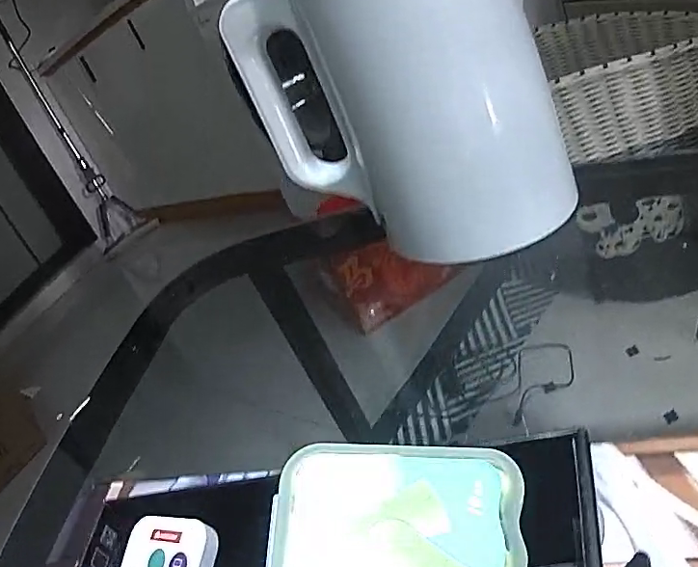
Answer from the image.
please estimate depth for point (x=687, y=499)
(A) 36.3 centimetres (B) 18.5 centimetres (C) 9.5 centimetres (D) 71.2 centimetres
(B)
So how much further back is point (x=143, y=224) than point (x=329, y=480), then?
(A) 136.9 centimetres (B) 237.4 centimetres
(B)
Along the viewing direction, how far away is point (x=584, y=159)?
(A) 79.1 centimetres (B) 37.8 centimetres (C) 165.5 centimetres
(A)
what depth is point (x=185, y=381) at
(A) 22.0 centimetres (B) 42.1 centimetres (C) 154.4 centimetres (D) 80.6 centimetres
(B)
